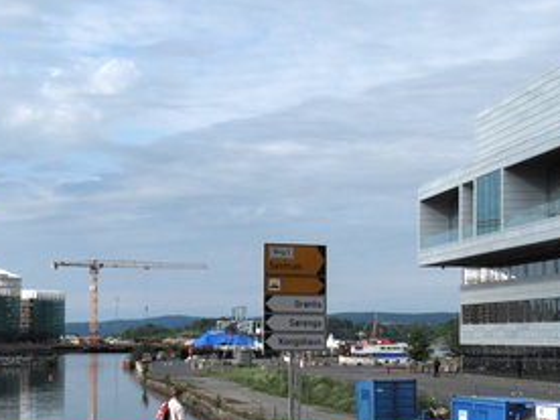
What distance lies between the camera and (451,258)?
77793 millimetres

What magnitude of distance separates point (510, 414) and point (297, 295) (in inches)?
374

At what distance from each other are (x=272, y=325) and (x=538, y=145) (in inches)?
1845

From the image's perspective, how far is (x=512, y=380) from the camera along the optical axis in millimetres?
69274

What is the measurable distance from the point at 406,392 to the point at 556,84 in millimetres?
30242

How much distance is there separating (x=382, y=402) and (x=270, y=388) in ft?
105

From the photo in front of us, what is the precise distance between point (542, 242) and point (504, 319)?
12.2 meters

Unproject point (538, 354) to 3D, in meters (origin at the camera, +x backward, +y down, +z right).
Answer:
(-67.67, 10.07, 18.09)

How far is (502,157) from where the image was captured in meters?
69.1

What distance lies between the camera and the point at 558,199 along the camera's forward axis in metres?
63.4

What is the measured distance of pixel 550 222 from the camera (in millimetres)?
60639

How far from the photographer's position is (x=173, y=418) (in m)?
19.2

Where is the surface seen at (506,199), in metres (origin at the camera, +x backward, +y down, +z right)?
(-68.35, -0.67, 15.78)

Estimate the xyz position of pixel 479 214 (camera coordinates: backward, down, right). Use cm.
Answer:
(-7261, 34, 1482)

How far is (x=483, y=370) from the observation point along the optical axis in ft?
252

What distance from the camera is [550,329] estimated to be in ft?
215

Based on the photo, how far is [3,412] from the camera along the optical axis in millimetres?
78507
